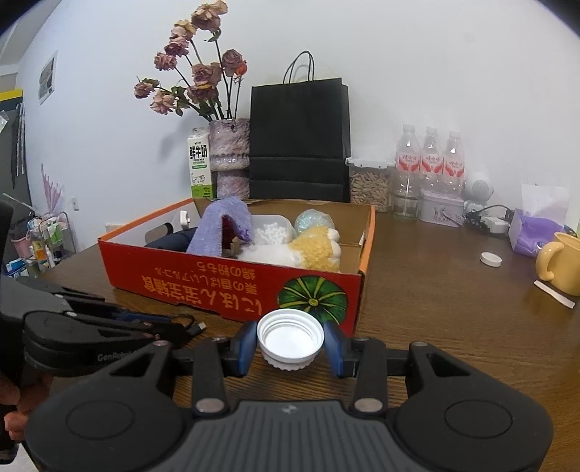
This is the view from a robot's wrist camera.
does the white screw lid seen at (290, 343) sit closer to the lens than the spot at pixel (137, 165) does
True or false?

true

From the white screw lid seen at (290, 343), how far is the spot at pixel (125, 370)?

About 9.0 centimeters apart.

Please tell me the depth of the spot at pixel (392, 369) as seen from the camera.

Close to 8.9 centimeters.

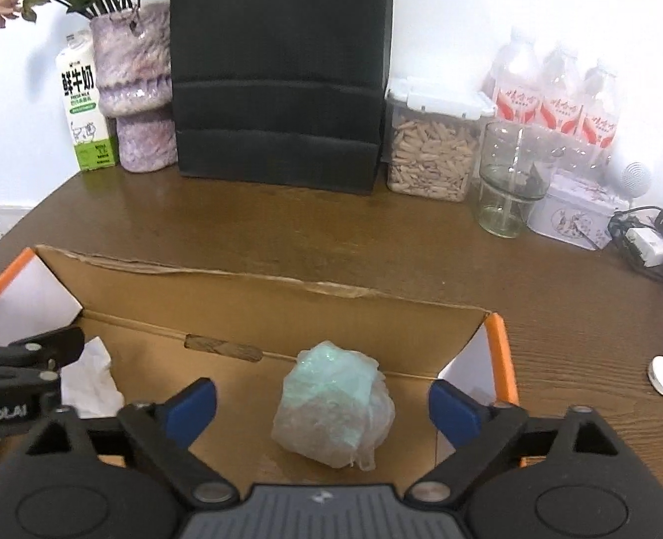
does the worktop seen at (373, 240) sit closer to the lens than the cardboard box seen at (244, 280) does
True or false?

false

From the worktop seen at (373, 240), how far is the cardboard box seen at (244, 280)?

About 17.8 centimeters apart.

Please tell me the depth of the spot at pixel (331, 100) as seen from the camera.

Close to 35.9 centimeters.

